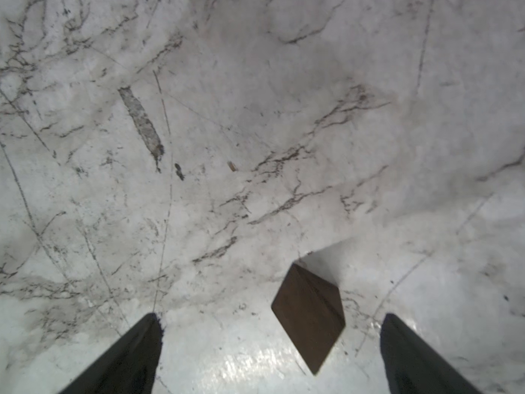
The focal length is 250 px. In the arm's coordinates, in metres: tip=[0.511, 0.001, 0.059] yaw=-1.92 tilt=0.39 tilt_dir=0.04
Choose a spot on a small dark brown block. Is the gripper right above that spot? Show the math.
Small dark brown block: pixel (308, 303)
Spot straight below the gripper: (281, 275)
Gap right in the image ≈ 0.015 m
Gap up in the image ≈ -0.006 m
Image right, in the arm's axes = (cos(yaw), sin(yaw)) = (cos(-1.92), sin(-1.92)) = (-0.342, -0.940)
Image up, in the arm's axes = (-sin(yaw), cos(yaw)) = (0.940, -0.342)
Move = gap right × image right + gap up × image up = 0.015 × (-0.342, -0.940) + (-0.006) × (0.940, -0.342) = (-0.011, -0.012) m
Goal = tip + move = (0.511, 0.001) + (-0.011, -0.012) = (0.500, -0.011) m
Distance to move = √((-0.011)² + (-0.012)²) = 0.016 m
Lined up (within 0.02 m)? 0.016 < 0.02, so yes
